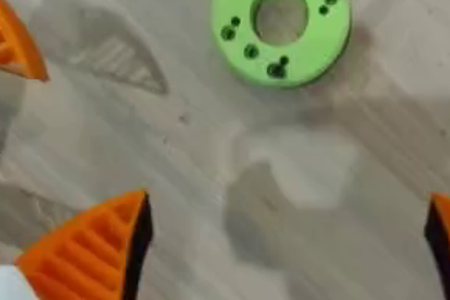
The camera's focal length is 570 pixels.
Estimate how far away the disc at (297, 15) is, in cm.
36.5
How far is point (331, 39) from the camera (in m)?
0.361
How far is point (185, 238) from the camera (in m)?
0.409
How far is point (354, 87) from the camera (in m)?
0.383
